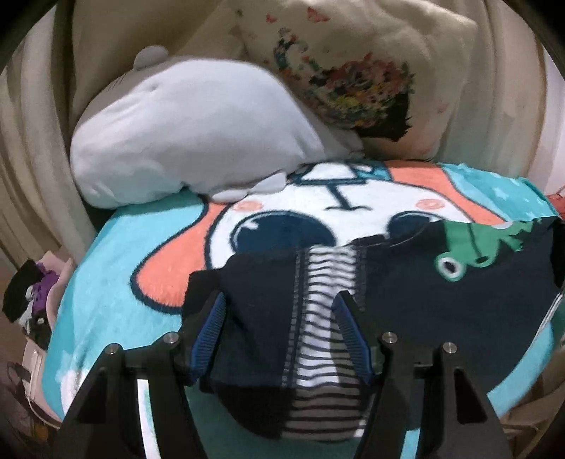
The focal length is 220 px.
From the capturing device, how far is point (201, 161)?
230 mm

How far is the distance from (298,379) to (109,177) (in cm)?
30.6

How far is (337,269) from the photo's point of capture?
0.14 metres

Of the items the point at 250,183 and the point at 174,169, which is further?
the point at 250,183

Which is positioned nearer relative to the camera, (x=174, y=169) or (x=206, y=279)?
(x=206, y=279)

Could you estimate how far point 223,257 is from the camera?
199 mm

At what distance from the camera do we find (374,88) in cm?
21.9

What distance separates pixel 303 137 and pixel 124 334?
11.93 inches

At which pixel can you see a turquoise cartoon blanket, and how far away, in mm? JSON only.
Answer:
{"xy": [106, 282], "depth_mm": 169}

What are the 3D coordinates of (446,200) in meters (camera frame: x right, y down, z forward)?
(0.244, -0.054, 0.249)

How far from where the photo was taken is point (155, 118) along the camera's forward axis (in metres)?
0.19

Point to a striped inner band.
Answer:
(318, 318)

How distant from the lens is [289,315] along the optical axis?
0.12 metres

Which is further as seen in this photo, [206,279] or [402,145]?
[402,145]

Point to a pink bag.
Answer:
(35, 325)

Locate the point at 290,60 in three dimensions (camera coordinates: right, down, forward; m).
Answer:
(0.012, -0.229, 0.214)

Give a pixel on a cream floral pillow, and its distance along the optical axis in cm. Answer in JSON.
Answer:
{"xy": [371, 71], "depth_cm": 19.9}

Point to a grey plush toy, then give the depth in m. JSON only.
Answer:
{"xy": [184, 134], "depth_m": 0.204}

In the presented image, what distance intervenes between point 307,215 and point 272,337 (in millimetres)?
155

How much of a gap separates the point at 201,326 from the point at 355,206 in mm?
220

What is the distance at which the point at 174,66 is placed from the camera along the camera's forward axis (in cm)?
18.8

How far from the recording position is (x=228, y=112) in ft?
0.69
